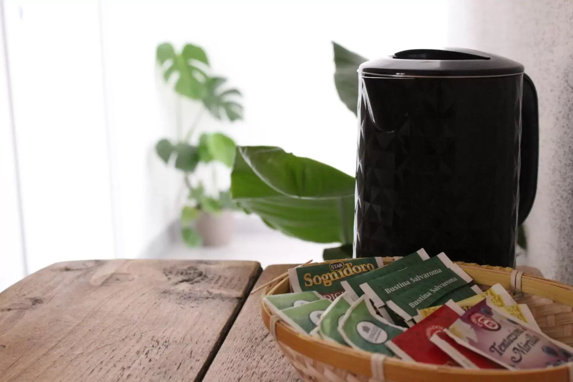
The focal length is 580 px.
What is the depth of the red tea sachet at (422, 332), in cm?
38.7
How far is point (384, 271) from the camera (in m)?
0.513
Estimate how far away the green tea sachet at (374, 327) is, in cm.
41.2
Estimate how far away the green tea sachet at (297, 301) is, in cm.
45.9
